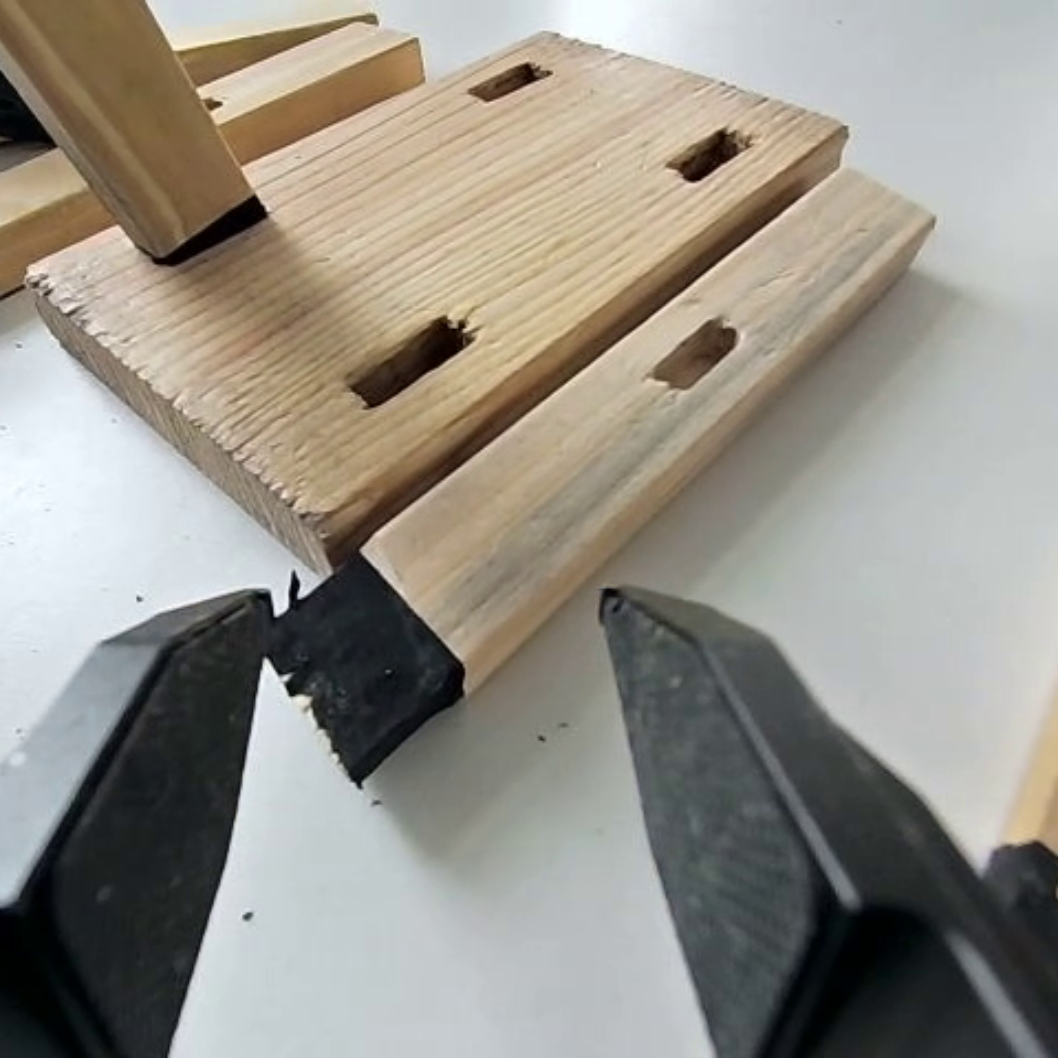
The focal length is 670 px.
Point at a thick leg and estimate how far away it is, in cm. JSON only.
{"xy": [91, 65], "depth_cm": 15.5}
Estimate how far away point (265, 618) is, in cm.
9.8
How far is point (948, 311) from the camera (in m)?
0.20
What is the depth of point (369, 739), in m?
0.11
